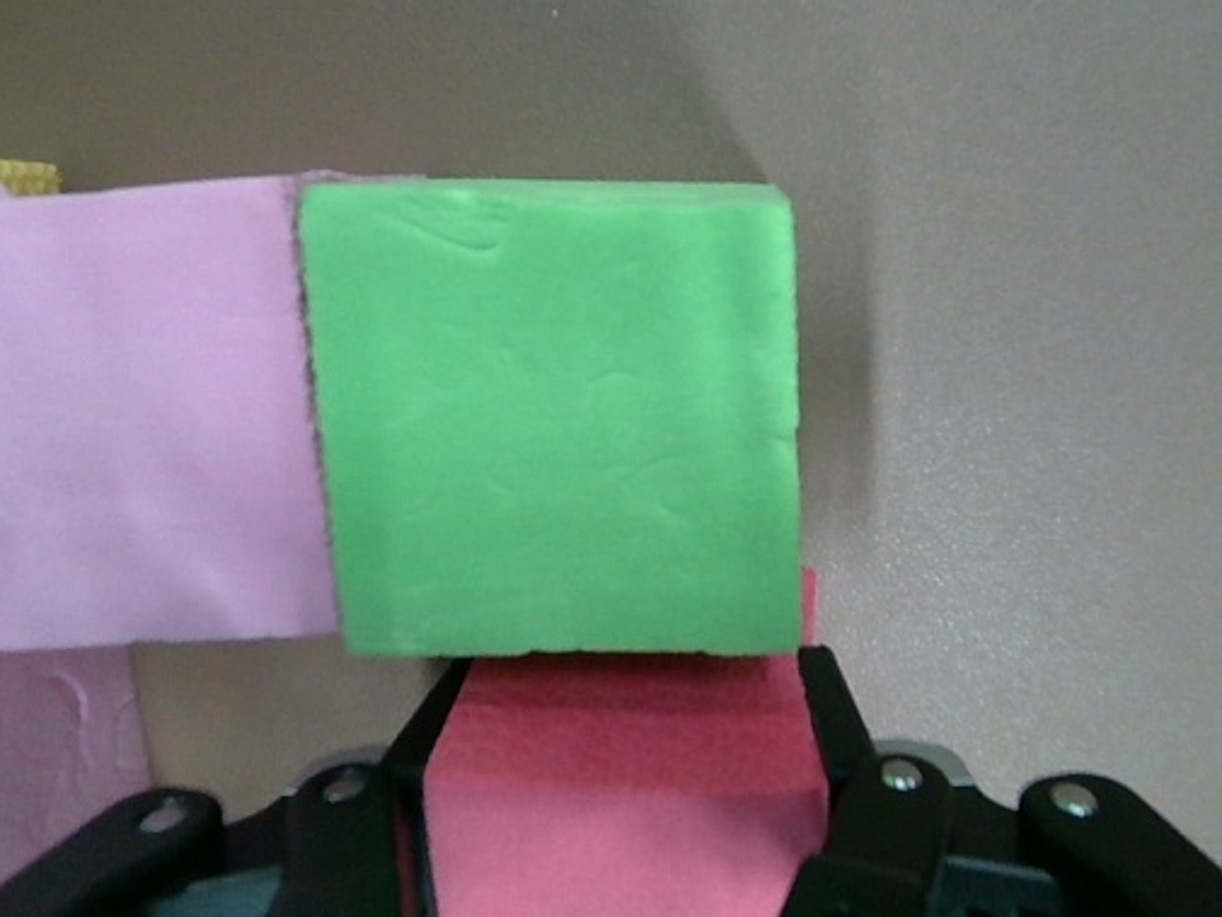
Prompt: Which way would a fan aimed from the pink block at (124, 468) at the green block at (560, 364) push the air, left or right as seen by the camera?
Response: right

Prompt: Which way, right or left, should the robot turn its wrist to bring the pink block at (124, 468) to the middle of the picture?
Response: left

